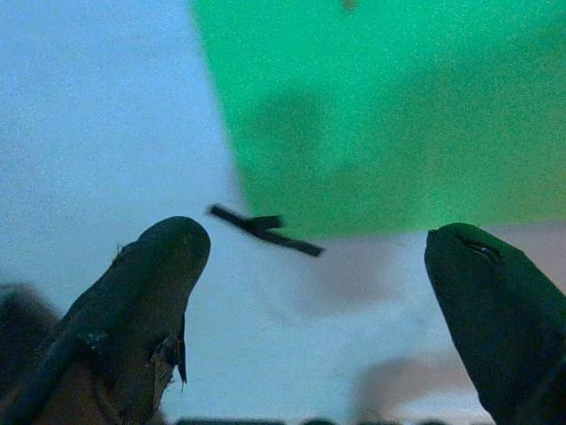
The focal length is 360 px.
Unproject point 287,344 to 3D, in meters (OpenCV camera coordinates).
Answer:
(0.001, 0.164, 0.446)

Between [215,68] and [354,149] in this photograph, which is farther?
[354,149]

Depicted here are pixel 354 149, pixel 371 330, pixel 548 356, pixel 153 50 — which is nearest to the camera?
pixel 548 356

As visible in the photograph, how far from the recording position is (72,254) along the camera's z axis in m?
0.33

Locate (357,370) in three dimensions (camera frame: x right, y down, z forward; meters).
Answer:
(0.098, 0.218, 0.493)

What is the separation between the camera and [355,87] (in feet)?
0.74

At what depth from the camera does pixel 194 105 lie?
23.5cm

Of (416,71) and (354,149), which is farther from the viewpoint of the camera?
(354,149)

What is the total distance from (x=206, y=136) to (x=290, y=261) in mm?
145

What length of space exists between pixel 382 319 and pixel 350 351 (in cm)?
8.1

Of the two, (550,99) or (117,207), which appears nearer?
(550,99)

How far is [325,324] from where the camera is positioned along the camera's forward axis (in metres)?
0.41

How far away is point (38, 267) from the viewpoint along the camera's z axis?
34.5 centimetres

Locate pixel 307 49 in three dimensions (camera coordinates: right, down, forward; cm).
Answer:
(1.2, -9.7, 21.1)

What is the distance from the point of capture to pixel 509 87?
224mm

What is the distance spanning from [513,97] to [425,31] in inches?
3.04

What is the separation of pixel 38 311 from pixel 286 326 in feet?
0.91

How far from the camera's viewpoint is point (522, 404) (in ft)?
0.20

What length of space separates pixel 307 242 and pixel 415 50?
17.4cm

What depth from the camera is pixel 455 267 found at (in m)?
0.09

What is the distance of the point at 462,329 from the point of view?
0.266 feet

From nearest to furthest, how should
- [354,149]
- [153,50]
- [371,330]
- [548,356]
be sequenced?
[548,356]
[153,50]
[354,149]
[371,330]

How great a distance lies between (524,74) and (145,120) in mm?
245
